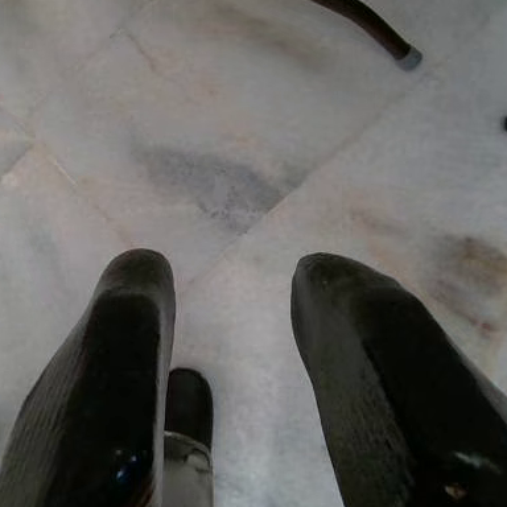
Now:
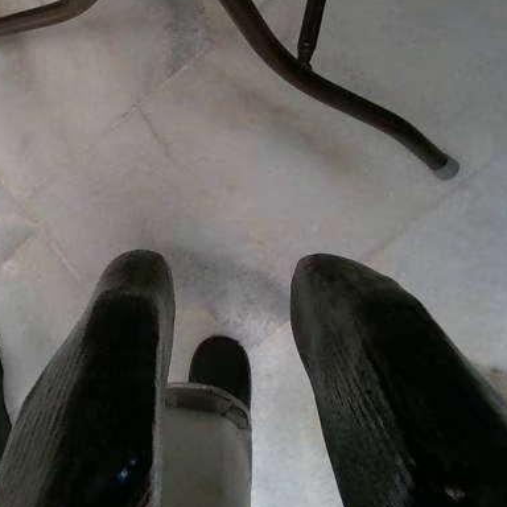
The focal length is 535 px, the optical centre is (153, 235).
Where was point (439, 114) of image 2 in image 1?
[401, 14]
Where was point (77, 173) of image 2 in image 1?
[70, 90]
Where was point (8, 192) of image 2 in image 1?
[7, 111]
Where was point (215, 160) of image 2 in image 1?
[197, 69]
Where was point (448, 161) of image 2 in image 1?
[411, 49]
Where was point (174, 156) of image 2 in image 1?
[160, 68]
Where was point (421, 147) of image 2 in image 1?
[384, 34]
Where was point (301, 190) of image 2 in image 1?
[278, 90]
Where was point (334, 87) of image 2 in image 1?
out of view
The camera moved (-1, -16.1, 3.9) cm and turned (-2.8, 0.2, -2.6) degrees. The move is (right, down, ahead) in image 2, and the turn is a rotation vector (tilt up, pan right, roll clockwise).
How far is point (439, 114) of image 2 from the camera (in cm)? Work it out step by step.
Same point in image 1: (401, 14)
Lens distortion: small
Corrected for the turn = (401, 14) rotated by (2.8, -0.2, 2.6) degrees = (415, -5)
Shift in y = -5 - 114 = -119 px
Pixels from centre = -5 - 235 = -240 px
Depth = (focal length * move down - pixels from centre * move ahead) / shift = (535 * (-16.1) - (-240) * 3.9) / (-119) = (-8613.5 - (-936)) / (-119) = -7677.5 / (-119) = 64.5 cm
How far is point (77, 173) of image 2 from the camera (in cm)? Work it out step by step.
Same point in image 1: (70, 90)
Lens distortion: small
Corrected for the turn = (70, 90) rotated by (2.8, -0.2, 2.6) degrees = (74, 58)
Shift in y = 58 - 173 = -115 px
Pixels from centre = 58 - 235 = -177 px
Depth = (focal length * move down - pixels from centre * move ahead) / shift = (535 * (-16.1) - (-177) * 3.9) / (-115) = (-8613.5 - (-690.3)) / (-115) = -7923.2 / (-115) = 68.9 cm
